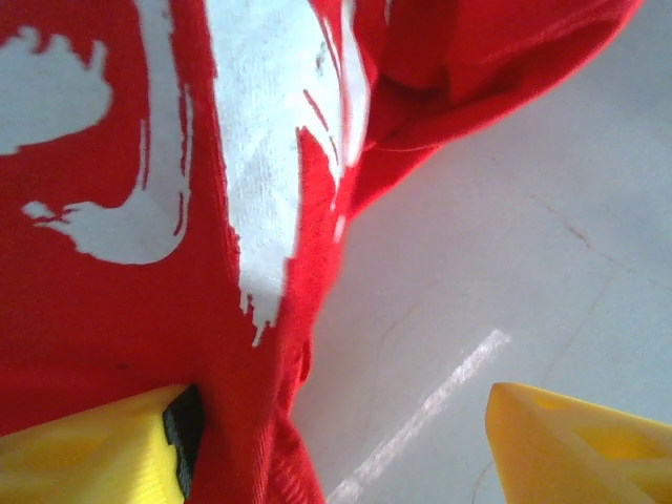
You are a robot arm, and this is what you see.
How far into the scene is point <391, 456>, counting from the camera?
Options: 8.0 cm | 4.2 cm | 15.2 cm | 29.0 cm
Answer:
15.2 cm
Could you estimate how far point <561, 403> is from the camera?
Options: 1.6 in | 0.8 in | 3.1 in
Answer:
3.1 in
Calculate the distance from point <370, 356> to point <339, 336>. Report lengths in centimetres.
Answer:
1.4 cm
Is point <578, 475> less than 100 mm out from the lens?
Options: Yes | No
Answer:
Yes
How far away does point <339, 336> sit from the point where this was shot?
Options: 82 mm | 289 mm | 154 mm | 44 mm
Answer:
154 mm
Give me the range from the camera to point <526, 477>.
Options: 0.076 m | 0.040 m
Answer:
0.076 m
